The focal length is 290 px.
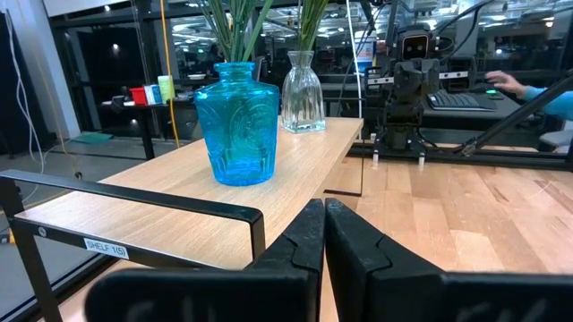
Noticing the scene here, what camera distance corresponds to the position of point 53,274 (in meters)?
0.359

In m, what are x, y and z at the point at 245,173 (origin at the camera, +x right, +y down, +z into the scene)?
(-0.037, 0.009, 0.248)

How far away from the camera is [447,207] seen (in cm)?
49.2

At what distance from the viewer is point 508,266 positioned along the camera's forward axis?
0.350 m

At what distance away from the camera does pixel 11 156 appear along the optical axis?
346.0 cm

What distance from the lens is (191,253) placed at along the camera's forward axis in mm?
164

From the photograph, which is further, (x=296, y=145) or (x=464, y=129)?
(x=464, y=129)

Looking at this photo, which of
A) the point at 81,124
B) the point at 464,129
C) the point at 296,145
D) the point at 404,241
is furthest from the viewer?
the point at 81,124

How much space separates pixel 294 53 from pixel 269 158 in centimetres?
21.3

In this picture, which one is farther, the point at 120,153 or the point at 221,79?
the point at 120,153

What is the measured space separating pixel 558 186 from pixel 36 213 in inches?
30.72

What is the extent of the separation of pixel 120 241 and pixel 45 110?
15.541 feet

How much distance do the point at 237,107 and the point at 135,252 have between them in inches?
4.73

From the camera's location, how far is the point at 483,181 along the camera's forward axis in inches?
23.15

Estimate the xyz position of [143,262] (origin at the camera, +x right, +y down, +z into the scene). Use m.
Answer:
(-0.087, 0.059, 0.172)

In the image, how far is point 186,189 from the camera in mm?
249

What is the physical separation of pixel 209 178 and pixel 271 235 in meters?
0.115

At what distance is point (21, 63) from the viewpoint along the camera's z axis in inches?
135.96

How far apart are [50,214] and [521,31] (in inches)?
156.06

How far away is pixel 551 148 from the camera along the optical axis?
0.715m

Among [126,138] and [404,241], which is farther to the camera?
[126,138]

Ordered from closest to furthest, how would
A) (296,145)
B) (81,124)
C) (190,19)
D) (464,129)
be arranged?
(296,145) < (464,129) < (190,19) < (81,124)

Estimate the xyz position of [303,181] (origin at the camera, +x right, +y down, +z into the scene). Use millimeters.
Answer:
(13, 15, 258)
